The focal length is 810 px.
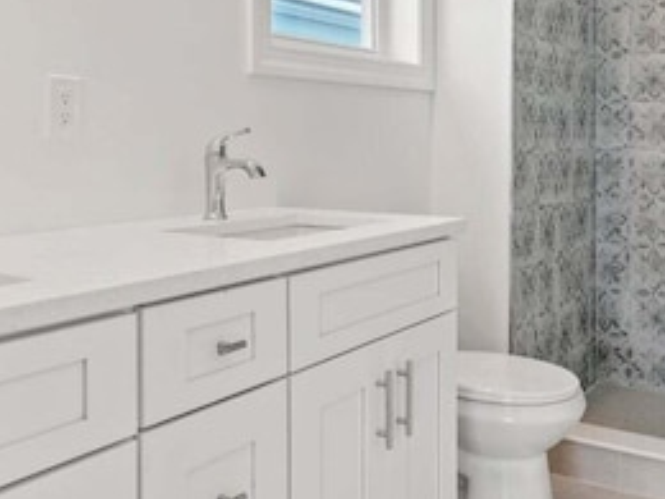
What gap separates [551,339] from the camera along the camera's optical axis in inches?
112

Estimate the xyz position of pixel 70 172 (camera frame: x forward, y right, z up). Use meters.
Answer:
(1.58, -0.50, 0.15)

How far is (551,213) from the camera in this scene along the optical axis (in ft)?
9.28

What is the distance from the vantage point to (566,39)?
2.89 metres

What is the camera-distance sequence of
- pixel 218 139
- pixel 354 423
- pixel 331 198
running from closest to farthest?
pixel 354 423, pixel 218 139, pixel 331 198

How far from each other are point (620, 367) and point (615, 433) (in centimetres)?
77

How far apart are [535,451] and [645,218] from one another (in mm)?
1446

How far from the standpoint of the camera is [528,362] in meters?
2.28

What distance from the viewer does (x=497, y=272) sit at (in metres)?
2.57

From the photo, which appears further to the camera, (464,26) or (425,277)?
(464,26)

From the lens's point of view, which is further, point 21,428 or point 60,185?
point 60,185

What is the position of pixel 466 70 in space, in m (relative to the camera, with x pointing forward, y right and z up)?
(2.56, 0.44, 0.59)

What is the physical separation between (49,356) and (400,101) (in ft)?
5.72

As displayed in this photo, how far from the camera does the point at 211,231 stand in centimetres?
174

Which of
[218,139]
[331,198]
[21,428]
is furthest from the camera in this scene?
[331,198]

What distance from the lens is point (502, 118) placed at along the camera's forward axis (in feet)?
8.25

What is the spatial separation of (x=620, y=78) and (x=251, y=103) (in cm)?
180

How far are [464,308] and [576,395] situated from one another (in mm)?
639

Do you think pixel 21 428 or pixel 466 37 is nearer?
pixel 21 428

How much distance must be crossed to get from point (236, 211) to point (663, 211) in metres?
1.91

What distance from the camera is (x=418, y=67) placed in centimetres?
255

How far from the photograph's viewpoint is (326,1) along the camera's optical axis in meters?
2.34

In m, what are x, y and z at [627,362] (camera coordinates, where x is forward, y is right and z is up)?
(3.22, 1.18, -0.44)
